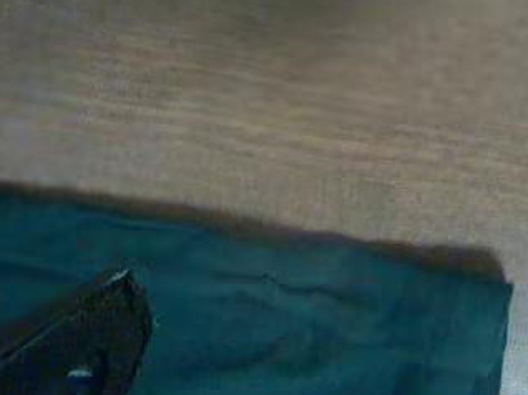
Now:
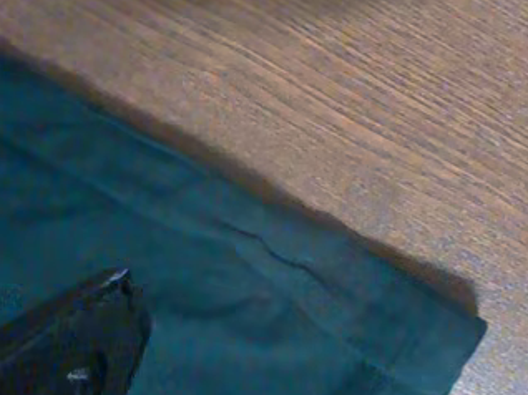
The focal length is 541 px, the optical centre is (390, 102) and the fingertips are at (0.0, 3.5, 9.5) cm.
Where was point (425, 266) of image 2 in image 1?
[437, 250]
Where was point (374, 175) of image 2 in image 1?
[360, 180]
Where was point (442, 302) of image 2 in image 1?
[462, 280]
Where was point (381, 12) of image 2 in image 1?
[315, 24]
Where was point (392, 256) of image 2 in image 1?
[402, 251]
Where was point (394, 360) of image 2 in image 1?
[433, 350]
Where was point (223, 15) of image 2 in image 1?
[169, 83]
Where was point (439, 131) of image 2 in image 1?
[408, 117]
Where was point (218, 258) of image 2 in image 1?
[239, 308]
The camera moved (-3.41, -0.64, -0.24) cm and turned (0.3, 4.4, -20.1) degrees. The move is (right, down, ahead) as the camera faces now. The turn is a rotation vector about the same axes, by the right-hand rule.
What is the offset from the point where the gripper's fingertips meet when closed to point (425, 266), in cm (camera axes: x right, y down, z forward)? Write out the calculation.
In image 1: (437, 250)
Lens distortion: small
With the camera's turn undone = (437, 250) rotated by (-0.3, -4.4, 20.1) degrees = (342, 253)
Disparity in x = 342 - 425 = -83 px
Pixels from centre = 342 - 390 = -48 px
Depth = (focal length * move right - pixels from centre * move ahead) / disparity = (541 * (-3.41) - (-48) * (-0.24)) / (-83) = (-1844.81 - 11.52) / (-83) = -1856.33 / (-83) = 22.4 cm
Right of the camera = (x - centre x) * depth / focal length = (425 - 390) * 22.4 / 541 = 1.4 cm
Down from the camera = (y - centre y) * depth / focal length = (266 - 102) * 22.4 / 541 = 6.8 cm
From the fingertips = (right, down, depth) - fingertips = (1.4, 6.8, 22.4) - (0.0, 3.5, 9.5) = (1.4, 3.3, 12.9) cm
Between the fingers? no
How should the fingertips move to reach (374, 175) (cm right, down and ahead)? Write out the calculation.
In image 1: (360, 180)
Lens distortion: small
With the camera's turn undone = (360, 180) rotated by (-0.3, -4.4, 20.1) degrees = (293, 161)
Disparity in x = 293 - 374 = -81 px
Pixels from centre = 293 - 390 = -97 px
Depth = (focal length * move right - pixels from centre * move ahead) / disparity = (541 * (-3.41) - (-97) * (-0.24)) / (-81) = (-1844.81 - 23.28) / (-81) = -1868.09 / (-81) = 23.1 cm
Right of the camera = (x - centre x) * depth / focal length = (374 - 390) * 23.1 / 541 = -0.7 cm
Down from the camera = (y - centre y) * depth / focal length = (175 - 102) * 23.1 / 541 = 3.1 cm
From the fingertips = (right, down, depth) - fingertips = (-0.7, 3.1, 23.1) - (0.0, 3.5, 9.5) = (-0.7, -0.4, 13.6) cm
Between the fingers? no
